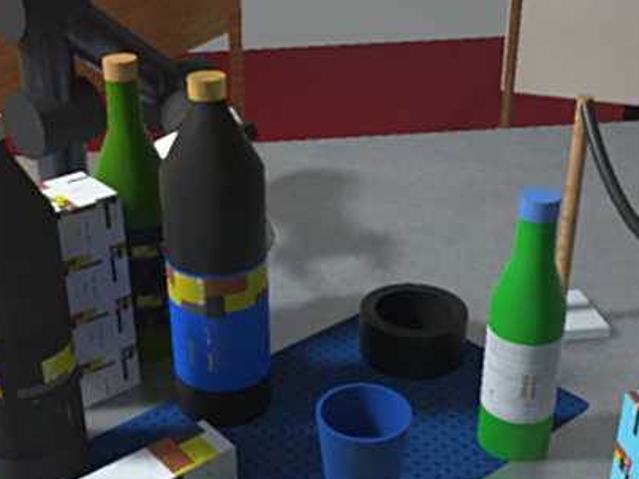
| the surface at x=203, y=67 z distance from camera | 116.2cm. |
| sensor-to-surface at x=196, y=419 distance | 82.4cm. |
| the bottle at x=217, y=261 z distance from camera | 74.7cm. |
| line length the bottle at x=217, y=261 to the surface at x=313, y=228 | 45.6cm. |
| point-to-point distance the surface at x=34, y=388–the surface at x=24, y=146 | 44.9cm. |
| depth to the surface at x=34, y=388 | 69.3cm. |
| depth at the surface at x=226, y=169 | 72.2cm. |
